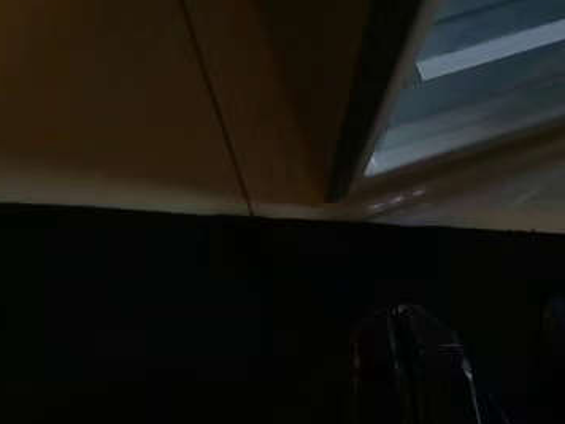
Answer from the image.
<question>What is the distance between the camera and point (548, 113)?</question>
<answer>57.5 cm</answer>
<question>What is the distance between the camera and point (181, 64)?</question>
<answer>68.5 cm</answer>
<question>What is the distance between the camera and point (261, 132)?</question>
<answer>66.4 cm</answer>
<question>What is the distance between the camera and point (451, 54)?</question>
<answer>41.0 cm</answer>
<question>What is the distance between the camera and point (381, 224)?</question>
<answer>64.1 cm</answer>
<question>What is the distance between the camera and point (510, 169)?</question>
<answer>66.2 cm</answer>
